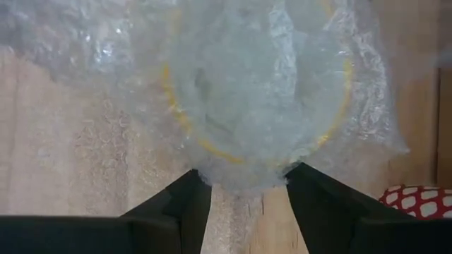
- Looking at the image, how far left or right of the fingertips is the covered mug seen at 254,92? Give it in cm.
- 0.5 cm to the right
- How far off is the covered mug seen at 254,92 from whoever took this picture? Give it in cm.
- Roughly 12.3 cm
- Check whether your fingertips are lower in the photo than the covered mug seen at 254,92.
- Yes
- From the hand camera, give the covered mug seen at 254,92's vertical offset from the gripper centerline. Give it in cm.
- 3.0 cm up
